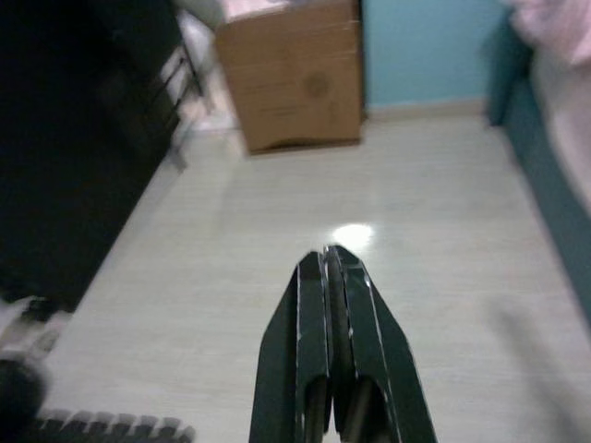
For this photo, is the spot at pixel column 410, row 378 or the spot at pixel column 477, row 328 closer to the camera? The spot at pixel column 410, row 378
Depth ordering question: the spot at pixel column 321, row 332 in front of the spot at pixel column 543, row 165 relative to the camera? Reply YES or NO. YES
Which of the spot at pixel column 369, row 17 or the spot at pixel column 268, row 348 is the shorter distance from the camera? The spot at pixel column 268, row 348
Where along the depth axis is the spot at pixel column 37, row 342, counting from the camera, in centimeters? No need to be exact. Approximately 100 cm
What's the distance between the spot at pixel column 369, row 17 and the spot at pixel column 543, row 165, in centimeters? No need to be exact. Approximately 64 cm
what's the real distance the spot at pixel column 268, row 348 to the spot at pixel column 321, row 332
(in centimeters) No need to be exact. Approximately 1 cm
